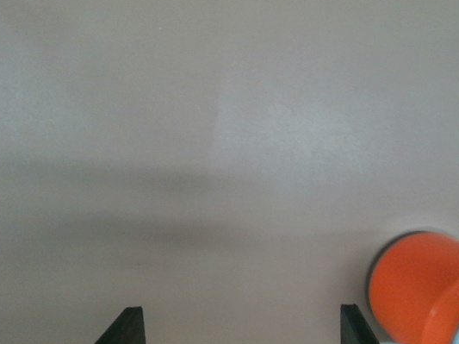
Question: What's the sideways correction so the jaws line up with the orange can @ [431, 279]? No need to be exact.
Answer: 22 cm to the right

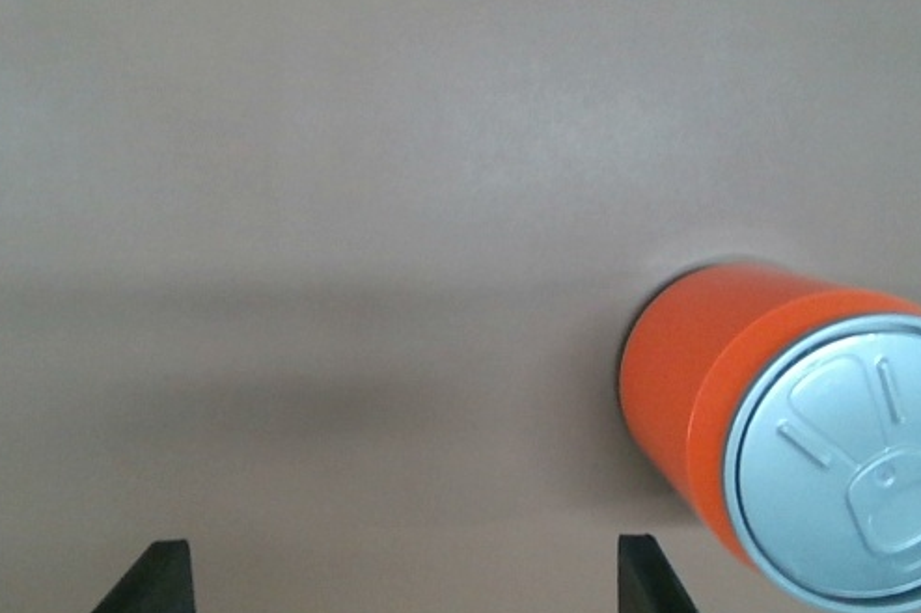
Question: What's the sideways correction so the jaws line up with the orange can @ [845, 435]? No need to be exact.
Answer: 22 cm to the right

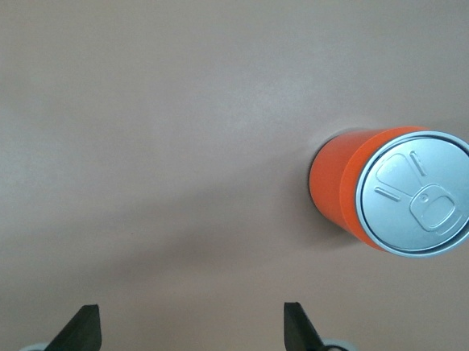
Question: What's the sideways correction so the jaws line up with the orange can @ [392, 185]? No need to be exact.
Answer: 24 cm to the right

